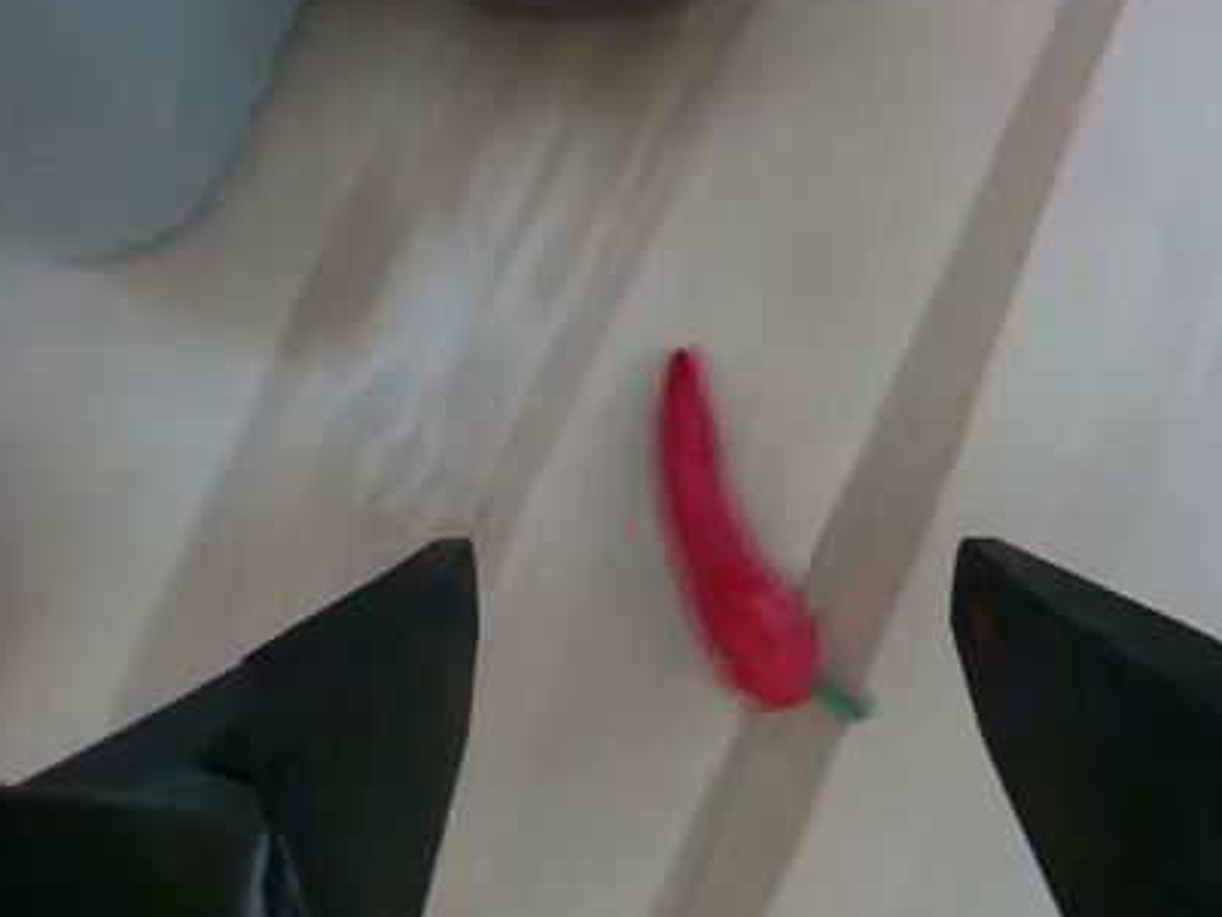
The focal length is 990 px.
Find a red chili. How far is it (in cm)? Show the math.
Position in the image: (729, 546)
Edge pixels: (656, 411), (800, 704)
Size in pixels = sqrt((800 - 656)**2 + (704 - 411)**2) = 326 px
True size ~ 4.8 cm
Distance = focal length * true size / size in pixels = 990 * 4.8 / 326 = 14.6 cm
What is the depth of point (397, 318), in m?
0.157
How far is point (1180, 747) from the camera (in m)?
0.069
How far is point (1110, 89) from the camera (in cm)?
15.5
